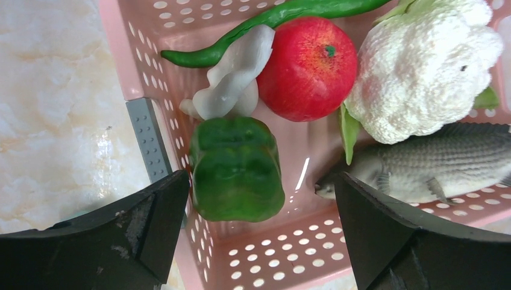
Would a 1.1 inches slot accommodate the green pepper at (236, 168) widthwise? -> no
Which is closer: the pink basket at (129, 60), the cauliflower at (421, 66)? -> Weighing the pink basket at (129, 60) against the cauliflower at (421, 66) for camera distance, the nearer is the pink basket.
Let me check the distance from the green pepper at (236, 168) to the cauliflower at (421, 66). -> Going straight from the green pepper at (236, 168) to the cauliflower at (421, 66) covers 5.3 inches.
ok so the toy fish at (433, 166) and the green pepper at (236, 168), which one is further away from the camera in this shot -> Between the toy fish at (433, 166) and the green pepper at (236, 168), the object deeper in the scene is the toy fish.
Depth estimate for the tomato at (307, 66), please. -> The camera sees the tomato at (307, 66) at a depth of 6.6 inches.
